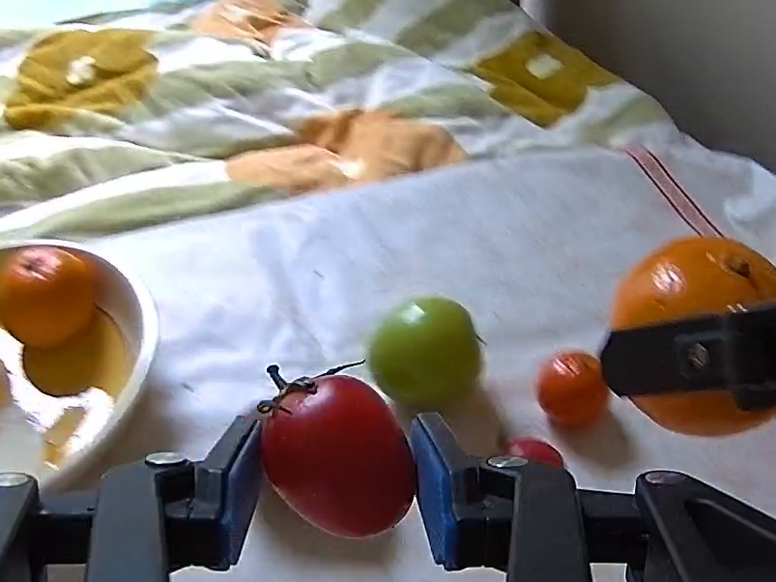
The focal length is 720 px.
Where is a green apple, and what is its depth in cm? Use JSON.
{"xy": [422, 352], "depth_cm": 33.2}
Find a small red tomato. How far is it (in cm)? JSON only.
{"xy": [336, 452], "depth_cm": 13.4}
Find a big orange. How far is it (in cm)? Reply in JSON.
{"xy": [690, 274], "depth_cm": 18.0}
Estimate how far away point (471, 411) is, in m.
0.352
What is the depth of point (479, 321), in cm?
40.2
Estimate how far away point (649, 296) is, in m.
0.184
